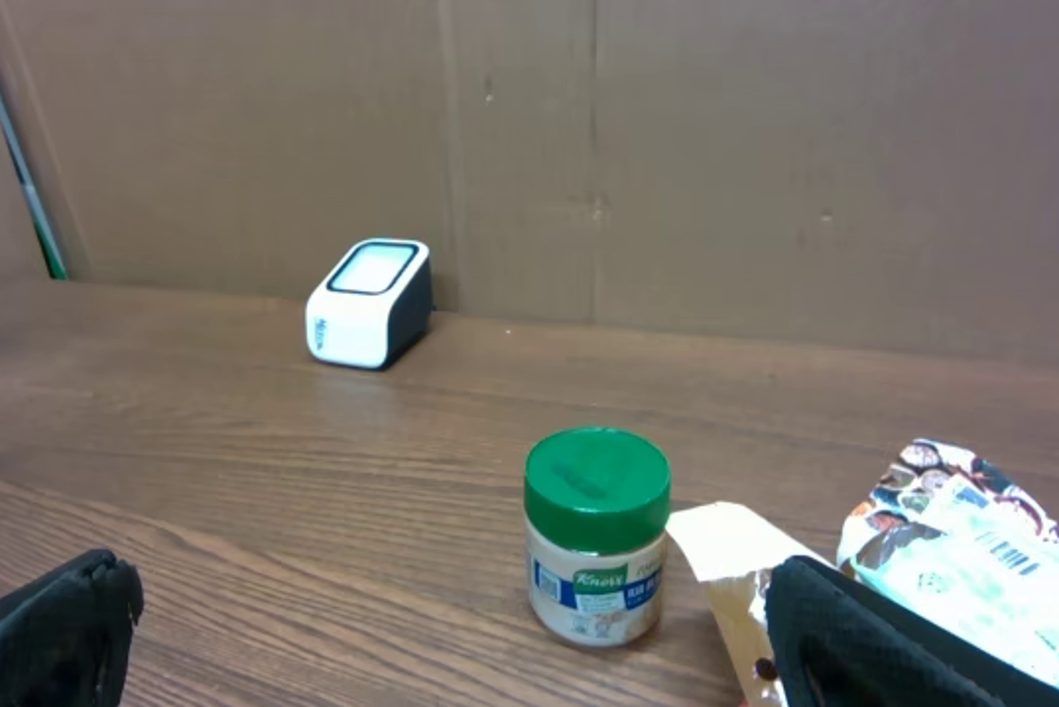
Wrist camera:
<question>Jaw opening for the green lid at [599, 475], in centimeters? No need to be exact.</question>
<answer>Just about 6 cm.</answer>
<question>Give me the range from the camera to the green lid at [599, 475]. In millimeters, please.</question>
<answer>Its depth is about 284 mm.</answer>
